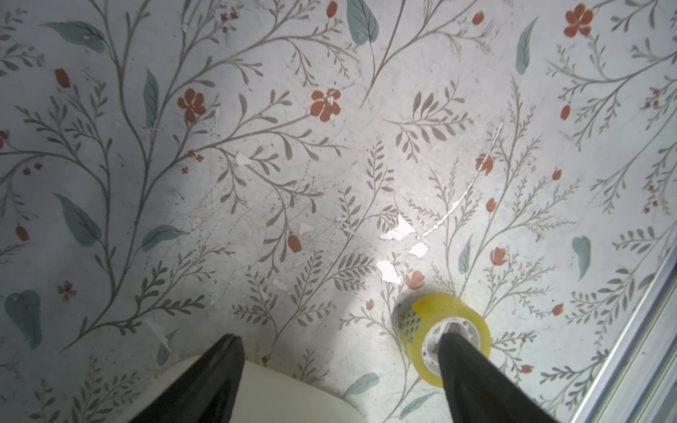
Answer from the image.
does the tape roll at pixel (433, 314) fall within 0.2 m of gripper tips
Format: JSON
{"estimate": true}
